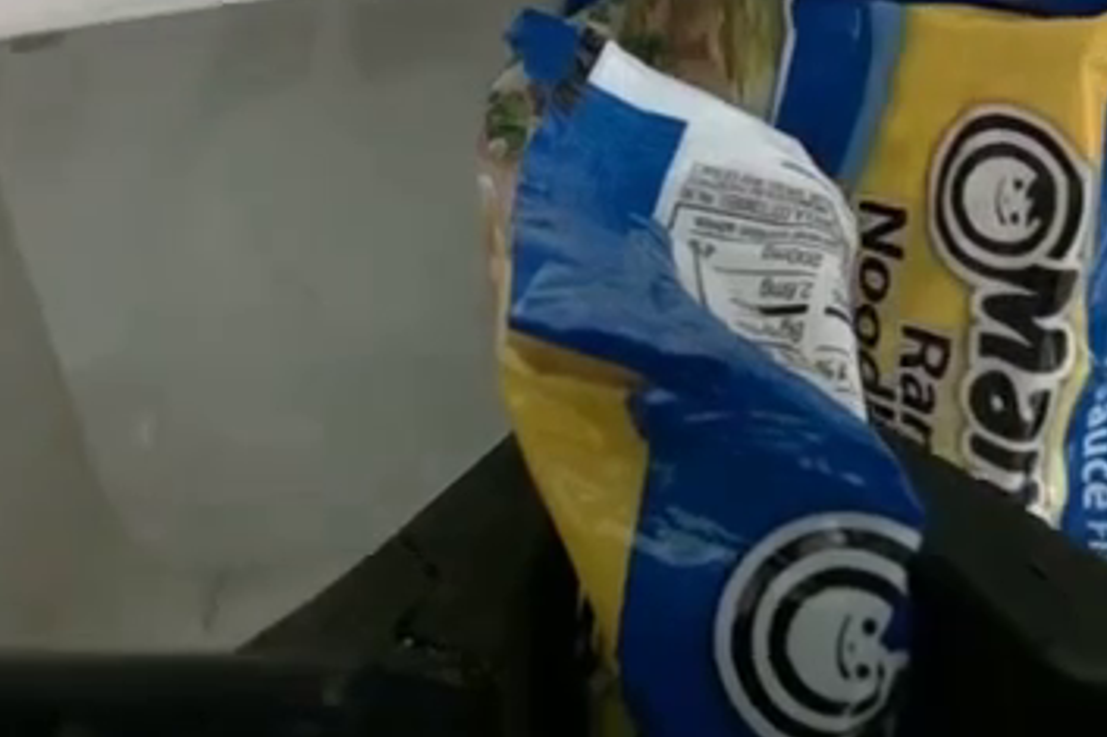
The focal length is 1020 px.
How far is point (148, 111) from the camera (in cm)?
20.0
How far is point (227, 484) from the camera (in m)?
0.23
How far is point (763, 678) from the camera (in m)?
0.07
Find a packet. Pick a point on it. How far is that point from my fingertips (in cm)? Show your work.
Where the fingertips would meet: pixel (678, 444), depth ≈ 10.9 cm
Packet: pixel (722, 487), depth ≈ 6.9 cm
Ahead = object depth − fingertip depth = 6.9 − 10.9 = -4.0 cm
Right of the fingertips ≈ -0.1 cm
Down from the fingertips ≈ -0.4 cm
Total distance = √(ahead² + right² + down²) = √((-4.0)² + (-0.1)² + (-0.4)²) = 4.0 cm
